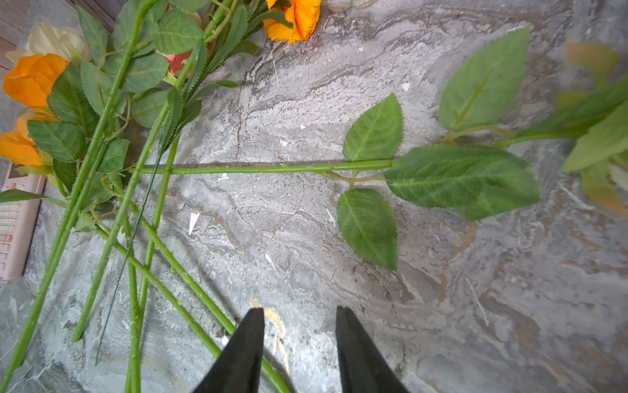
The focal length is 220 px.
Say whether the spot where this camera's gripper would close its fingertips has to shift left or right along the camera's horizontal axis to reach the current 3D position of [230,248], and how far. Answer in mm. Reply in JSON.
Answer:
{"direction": "left", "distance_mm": 59}

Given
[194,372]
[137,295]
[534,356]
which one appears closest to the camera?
[534,356]

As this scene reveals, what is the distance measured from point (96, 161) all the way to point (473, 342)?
0.325 metres

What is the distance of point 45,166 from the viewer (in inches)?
9.81

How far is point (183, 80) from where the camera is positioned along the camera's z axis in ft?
0.571

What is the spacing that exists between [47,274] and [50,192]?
0.443 feet

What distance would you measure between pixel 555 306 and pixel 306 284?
131 mm

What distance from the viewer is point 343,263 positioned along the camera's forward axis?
148 millimetres

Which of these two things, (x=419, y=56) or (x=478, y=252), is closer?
(x=478, y=252)

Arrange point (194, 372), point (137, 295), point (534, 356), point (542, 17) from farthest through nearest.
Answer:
point (137, 295) → point (194, 372) → point (542, 17) → point (534, 356)

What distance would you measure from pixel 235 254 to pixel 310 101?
0.432 feet

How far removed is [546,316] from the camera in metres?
0.109

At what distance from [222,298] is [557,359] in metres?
0.199

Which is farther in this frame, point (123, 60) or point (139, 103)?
point (139, 103)

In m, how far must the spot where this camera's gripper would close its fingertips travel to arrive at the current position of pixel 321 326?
0.061

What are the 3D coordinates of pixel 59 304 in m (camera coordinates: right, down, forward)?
(-0.276, 0.118, 0.249)

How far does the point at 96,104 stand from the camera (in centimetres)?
20.5

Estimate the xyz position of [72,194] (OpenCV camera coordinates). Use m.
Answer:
(-0.222, 0.001, 0.213)

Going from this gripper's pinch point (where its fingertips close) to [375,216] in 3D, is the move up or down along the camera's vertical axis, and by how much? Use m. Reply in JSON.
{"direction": "up", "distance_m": 0.038}

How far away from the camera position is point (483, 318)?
118 mm

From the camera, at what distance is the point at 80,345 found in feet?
0.737

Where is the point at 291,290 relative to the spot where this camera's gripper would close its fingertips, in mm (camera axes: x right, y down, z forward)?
(-8, 14, 62)

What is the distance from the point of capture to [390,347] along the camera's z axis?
0.426ft

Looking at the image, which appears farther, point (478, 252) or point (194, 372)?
point (194, 372)

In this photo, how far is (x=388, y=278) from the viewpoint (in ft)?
0.450

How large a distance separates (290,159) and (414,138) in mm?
90

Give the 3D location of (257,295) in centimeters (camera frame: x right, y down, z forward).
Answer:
(-3.3, 7.2, 16.6)
